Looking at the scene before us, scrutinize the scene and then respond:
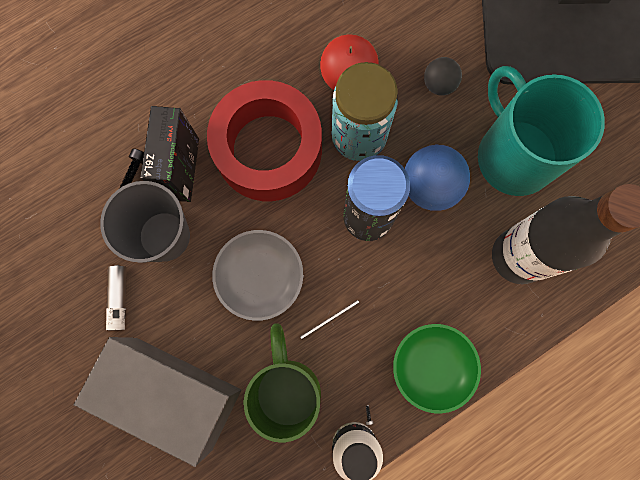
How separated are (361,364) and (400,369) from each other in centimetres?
4.0

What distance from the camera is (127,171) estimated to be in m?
0.639

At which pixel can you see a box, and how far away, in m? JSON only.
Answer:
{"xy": [158, 398], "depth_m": 0.528}

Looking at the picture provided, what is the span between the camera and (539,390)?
1.235 m

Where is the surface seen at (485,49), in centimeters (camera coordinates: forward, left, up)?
(66.5, -18.3, 21.1)

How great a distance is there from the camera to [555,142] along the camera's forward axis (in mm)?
637

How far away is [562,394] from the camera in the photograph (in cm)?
123.4

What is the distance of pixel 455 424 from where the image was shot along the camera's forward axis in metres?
1.225

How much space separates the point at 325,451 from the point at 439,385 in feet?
0.431

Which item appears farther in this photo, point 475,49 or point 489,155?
point 475,49

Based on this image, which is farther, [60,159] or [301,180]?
[60,159]

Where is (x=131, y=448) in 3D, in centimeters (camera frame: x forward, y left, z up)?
(60.0, 18.8, -20.8)

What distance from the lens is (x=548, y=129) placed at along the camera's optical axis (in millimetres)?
636

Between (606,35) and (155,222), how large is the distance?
0.531 m

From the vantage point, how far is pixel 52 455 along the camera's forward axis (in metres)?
0.600

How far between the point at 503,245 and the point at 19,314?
1.635 feet

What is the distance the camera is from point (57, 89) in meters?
0.666

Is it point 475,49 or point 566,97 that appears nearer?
point 566,97

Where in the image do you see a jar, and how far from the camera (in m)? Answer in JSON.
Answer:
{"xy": [363, 110], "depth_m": 0.532}
